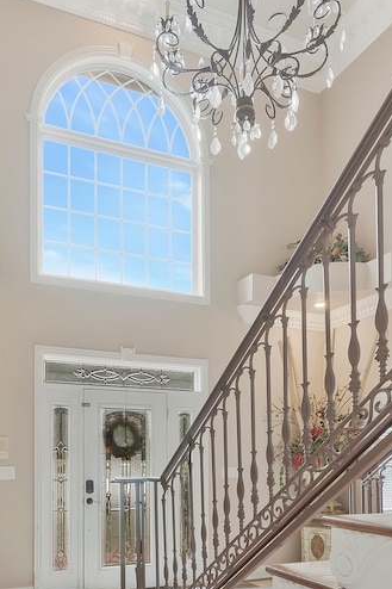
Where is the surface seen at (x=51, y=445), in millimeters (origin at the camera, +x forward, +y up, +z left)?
(5407, -1566, 1499)

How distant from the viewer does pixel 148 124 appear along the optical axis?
23.2 feet

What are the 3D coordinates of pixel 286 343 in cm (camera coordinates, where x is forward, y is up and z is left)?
(221, -20, -35)

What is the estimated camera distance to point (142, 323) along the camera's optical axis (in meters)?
6.15

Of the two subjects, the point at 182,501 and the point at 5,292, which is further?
the point at 5,292

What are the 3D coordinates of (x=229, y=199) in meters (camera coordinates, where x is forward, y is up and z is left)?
(7.15, 1.13, -0.38)

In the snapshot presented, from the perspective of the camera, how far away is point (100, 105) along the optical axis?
6795 millimetres

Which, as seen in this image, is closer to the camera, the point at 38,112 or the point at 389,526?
the point at 389,526

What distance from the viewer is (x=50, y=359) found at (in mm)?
5623

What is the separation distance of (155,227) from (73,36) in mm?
2305

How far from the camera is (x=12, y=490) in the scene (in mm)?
5049

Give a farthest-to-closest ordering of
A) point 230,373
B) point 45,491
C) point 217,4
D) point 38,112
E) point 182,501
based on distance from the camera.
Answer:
point 217,4
point 38,112
point 45,491
point 182,501
point 230,373

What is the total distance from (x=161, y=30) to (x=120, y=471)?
407cm

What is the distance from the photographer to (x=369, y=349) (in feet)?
21.8

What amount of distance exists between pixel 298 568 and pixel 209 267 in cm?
486

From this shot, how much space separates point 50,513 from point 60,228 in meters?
3.11

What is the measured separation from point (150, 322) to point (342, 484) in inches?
176

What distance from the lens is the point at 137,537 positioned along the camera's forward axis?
306 cm

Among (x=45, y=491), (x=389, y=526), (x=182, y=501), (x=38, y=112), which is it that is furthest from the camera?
(x=38, y=112)

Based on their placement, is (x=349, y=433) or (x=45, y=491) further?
(x=45, y=491)

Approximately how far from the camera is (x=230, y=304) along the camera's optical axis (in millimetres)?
6757

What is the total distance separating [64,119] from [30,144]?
66cm

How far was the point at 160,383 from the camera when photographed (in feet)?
20.3
